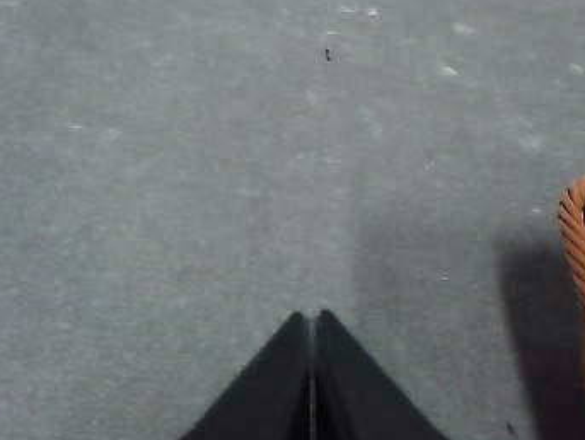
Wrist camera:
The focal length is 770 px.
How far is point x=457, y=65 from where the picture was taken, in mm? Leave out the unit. 495
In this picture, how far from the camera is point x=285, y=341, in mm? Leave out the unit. 116
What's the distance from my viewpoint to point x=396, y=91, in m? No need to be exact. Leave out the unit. 0.45
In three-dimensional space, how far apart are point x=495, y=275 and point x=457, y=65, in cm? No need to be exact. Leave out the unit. 20
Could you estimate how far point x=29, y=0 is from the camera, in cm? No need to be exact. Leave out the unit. 46
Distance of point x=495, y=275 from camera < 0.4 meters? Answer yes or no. yes
